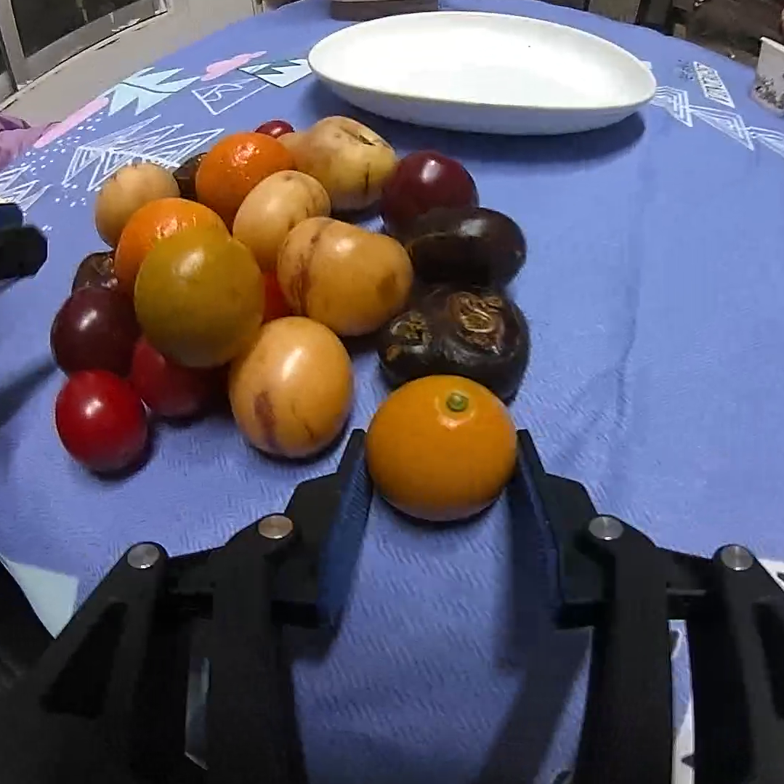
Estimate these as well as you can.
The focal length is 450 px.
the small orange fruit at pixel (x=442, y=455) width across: 1.4 inches
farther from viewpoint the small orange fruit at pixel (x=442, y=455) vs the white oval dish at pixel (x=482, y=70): The white oval dish
